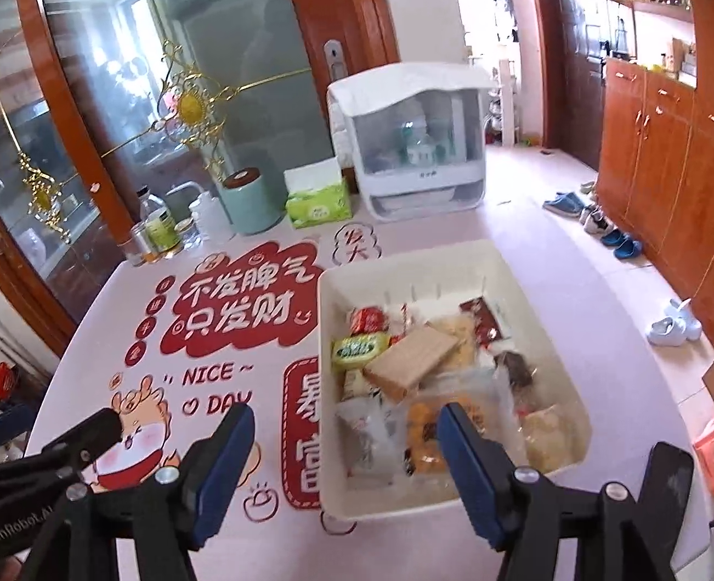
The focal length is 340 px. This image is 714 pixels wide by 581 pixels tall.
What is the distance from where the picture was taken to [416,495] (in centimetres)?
25.8

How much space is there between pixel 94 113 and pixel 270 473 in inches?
36.23

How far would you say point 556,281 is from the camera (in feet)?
1.528

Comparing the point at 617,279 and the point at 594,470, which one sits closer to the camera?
the point at 594,470

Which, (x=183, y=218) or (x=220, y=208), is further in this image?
(x=183, y=218)

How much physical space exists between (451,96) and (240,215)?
1.651 feet

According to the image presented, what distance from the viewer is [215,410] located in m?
0.409

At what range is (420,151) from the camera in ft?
1.873

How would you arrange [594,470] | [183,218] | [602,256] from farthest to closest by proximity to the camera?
1. [602,256]
2. [183,218]
3. [594,470]

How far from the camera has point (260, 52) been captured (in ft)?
1.895

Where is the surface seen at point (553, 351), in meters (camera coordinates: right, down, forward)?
(0.196, 0.056, 0.288)

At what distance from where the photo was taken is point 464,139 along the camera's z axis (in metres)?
0.554

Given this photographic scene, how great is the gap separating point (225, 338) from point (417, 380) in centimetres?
33.5

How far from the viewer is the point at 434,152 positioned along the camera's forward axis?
57.0 cm

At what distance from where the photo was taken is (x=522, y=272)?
49.5 centimetres

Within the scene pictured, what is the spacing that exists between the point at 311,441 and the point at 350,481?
0.072 metres

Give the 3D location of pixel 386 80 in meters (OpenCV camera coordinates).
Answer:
(0.053, -0.356, 0.487)

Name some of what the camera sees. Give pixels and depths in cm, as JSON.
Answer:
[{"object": "white bin", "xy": [327, 397], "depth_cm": 31.6}, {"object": "orange packet", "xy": [427, 436], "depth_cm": 26.1}, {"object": "green packet", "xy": [360, 351], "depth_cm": 37.0}, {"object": "tan wafer pack", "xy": [416, 362], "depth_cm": 33.5}]
